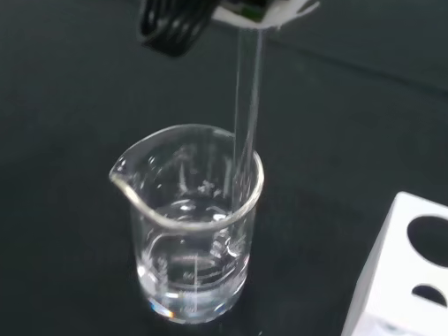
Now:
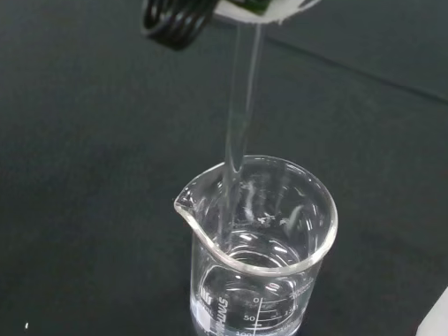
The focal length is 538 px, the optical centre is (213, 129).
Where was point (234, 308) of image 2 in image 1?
[173, 267]
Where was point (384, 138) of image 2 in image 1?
[324, 110]
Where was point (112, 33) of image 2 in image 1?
[59, 26]
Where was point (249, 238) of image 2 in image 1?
[190, 208]
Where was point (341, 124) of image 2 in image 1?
[284, 100]
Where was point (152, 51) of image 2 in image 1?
[99, 42]
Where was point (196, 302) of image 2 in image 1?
[141, 269]
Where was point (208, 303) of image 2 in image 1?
[150, 267]
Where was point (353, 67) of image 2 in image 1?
[295, 47]
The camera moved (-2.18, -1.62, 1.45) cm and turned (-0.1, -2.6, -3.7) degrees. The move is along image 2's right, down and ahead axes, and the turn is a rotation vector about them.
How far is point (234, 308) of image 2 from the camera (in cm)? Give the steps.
Same point in image 1: (173, 267)
Lens distortion: small
Corrected for the turn = (173, 267) rotated by (0.1, 2.6, 3.7) degrees = (189, 264)
Parallax in x = 189 - 234 = -45 px
Pixels from centre = 189 - 213 = -24 px
Depth = (focal length * move right - pixels from centre * move ahead) / parallax = (538 * (-2.18) - (-24) * 1.45) / (-45) = (-1172.84 - (-34.8)) / (-45) = -1138.04 / (-45) = 25.3 cm
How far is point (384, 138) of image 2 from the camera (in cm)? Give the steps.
Same point in image 1: (324, 110)
Lens distortion: small
Corrected for the turn = (324, 110) rotated by (0.1, 2.6, 3.7) degrees = (351, 117)
Parallax in x = 351 - 384 = -33 px
Pixels from centre = 351 - 213 = 138 px
Depth = (focal length * move right - pixels from centre * move ahead) / parallax = (538 * (-2.18) - 138 * 1.45) / (-33) = (-1172.84 - 200.1) / (-33) = -1372.94 / (-33) = 41.6 cm
